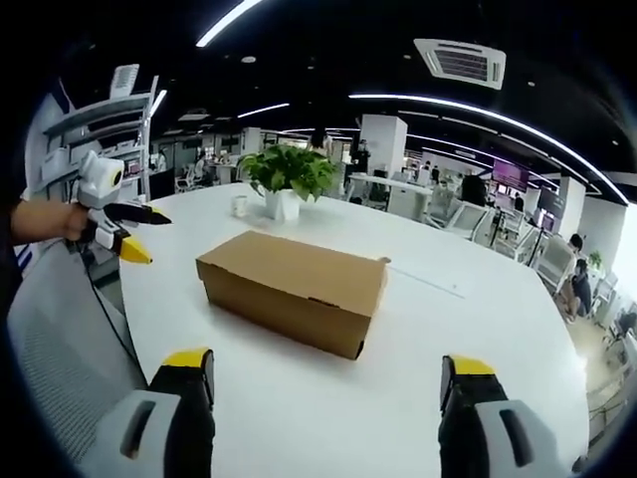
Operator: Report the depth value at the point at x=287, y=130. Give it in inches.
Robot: roughly 212.7 in
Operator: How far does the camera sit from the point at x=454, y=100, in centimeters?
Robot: roughly 246.2 cm
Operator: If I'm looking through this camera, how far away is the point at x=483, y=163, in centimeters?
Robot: roughly 470.4 cm
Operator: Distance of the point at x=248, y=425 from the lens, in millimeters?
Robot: roughly 168 mm
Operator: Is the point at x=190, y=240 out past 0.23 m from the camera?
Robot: yes
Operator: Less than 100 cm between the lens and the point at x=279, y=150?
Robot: yes
